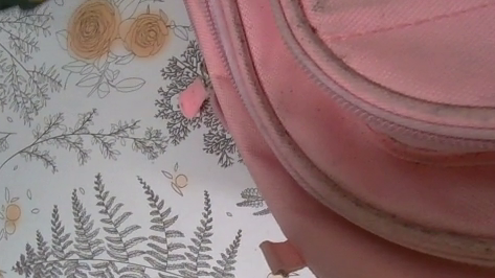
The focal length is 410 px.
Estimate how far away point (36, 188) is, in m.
0.263
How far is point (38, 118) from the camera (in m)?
0.266
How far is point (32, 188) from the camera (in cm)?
26.4
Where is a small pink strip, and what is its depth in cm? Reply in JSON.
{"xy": [194, 96], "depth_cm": 21.2}
